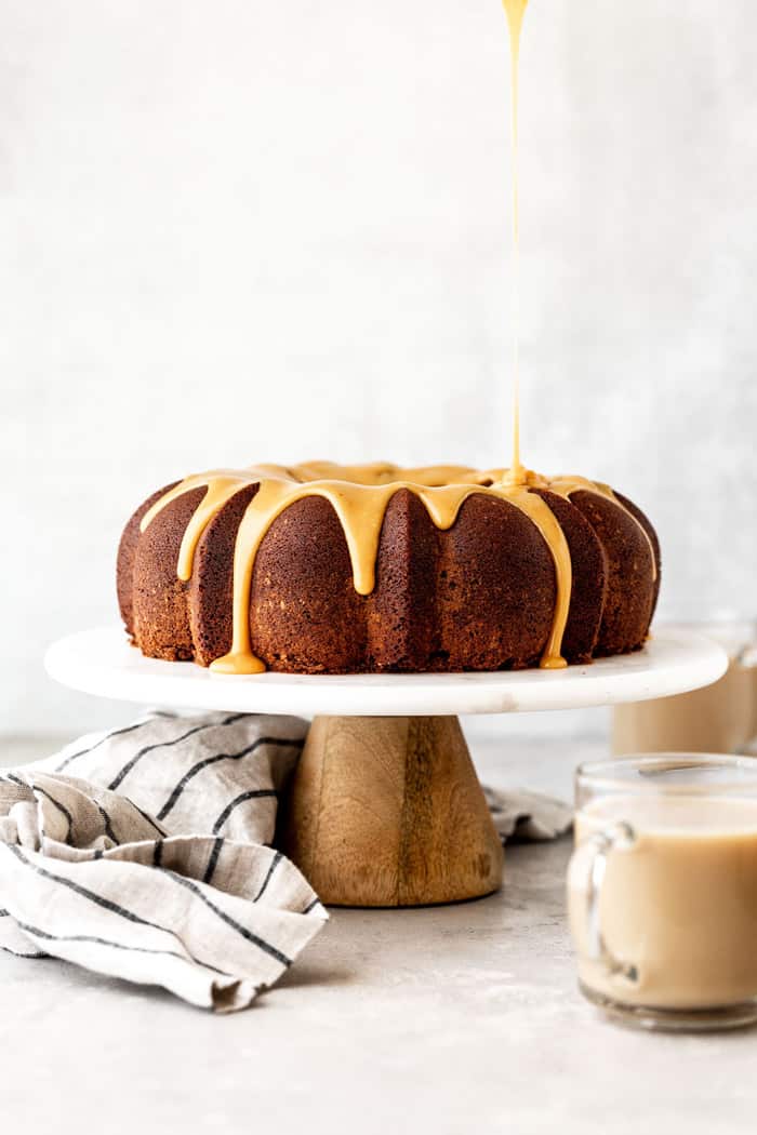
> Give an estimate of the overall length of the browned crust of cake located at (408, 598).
25.0 cm or so.
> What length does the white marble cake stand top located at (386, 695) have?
Estimated 29.9 cm.
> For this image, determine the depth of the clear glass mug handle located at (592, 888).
90.5 cm.
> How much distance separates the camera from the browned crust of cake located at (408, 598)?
105.6 cm, roughly.
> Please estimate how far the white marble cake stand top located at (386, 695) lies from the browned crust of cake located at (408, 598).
Estimated: 7.4 cm.
